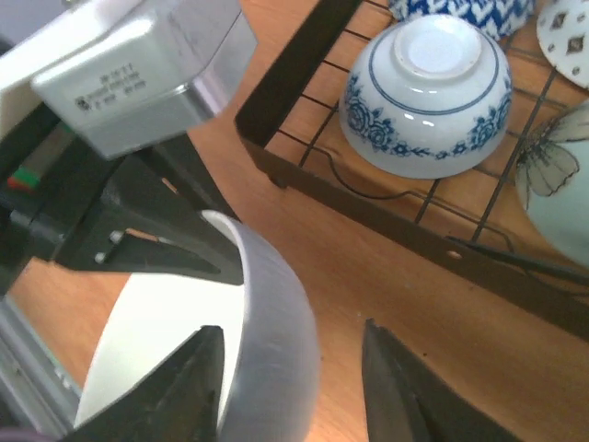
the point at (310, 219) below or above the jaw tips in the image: Above.
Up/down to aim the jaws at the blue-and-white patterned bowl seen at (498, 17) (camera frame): Up.
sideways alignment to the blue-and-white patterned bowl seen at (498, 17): Right 14.4 centimeters.
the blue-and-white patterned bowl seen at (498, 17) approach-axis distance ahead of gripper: 22.1 centimeters.
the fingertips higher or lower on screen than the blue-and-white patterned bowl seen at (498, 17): Lower.
